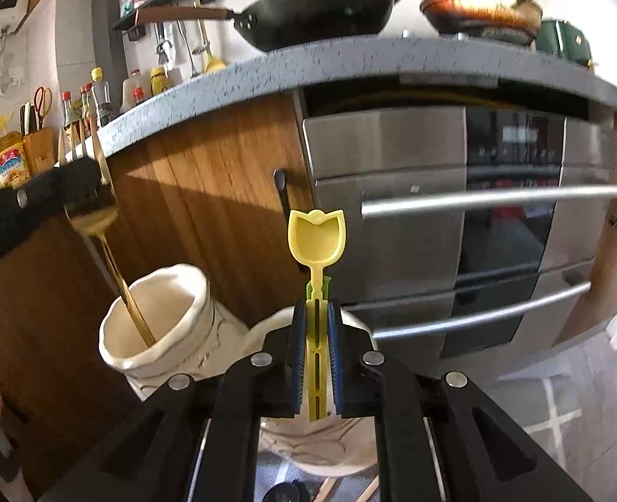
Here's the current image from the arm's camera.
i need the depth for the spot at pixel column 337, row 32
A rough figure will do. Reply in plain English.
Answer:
The spot at pixel column 337, row 32 lies at roughly 14in from the camera.
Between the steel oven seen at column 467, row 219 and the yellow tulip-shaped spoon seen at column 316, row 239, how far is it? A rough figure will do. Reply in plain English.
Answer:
Going straight from the yellow tulip-shaped spoon seen at column 316, row 239 to the steel oven seen at column 467, row 219 covers 12in.
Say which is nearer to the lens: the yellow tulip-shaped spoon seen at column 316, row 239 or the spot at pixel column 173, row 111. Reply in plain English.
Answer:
Of the spot at pixel column 173, row 111 and the yellow tulip-shaped spoon seen at column 316, row 239, the one nearer the lens is the yellow tulip-shaped spoon seen at column 316, row 239.
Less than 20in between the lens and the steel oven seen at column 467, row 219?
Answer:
yes
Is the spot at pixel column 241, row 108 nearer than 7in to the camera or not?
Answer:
no
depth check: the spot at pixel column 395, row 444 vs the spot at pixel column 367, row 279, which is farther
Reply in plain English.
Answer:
Comparing the spot at pixel column 367, row 279 and the spot at pixel column 395, row 444, the more distant object is the spot at pixel column 367, row 279.
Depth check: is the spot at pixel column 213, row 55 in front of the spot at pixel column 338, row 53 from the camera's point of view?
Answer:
no
